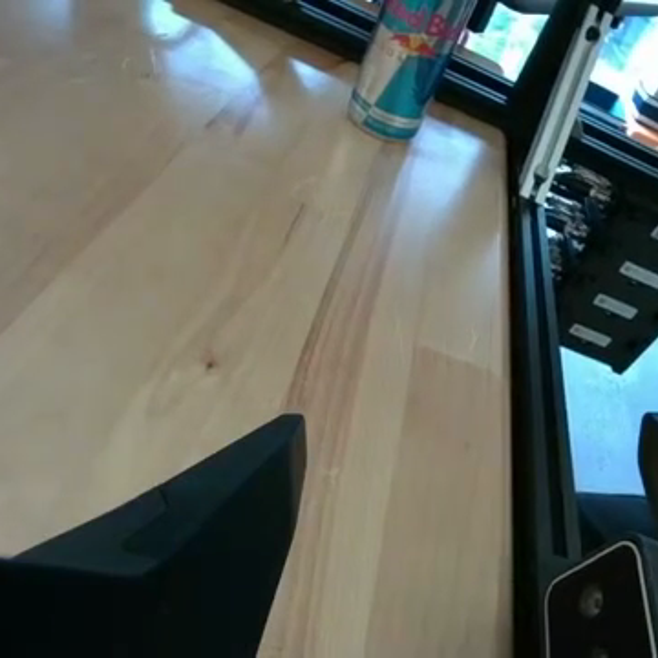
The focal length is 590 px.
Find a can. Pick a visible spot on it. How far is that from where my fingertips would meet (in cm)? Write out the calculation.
Where the fingertips would meet: at (466, 439), depth ≈ 11.0 cm
Can: at (415, 53), depth ≈ 36.3 cm
Forward = object depth - fingertip depth = 36.3 - 11.0 = 25.3 cm
Right of the fingertips ≈ -0.7 cm
Down from the fingertips ≈ -19.2 cm
Distance = √(forward² + right² + down²) = √(25.3² + (-0.7)² + (-19.2)²) = 31.8 cm
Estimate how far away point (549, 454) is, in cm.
24.7
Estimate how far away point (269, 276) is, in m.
0.262
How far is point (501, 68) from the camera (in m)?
0.527
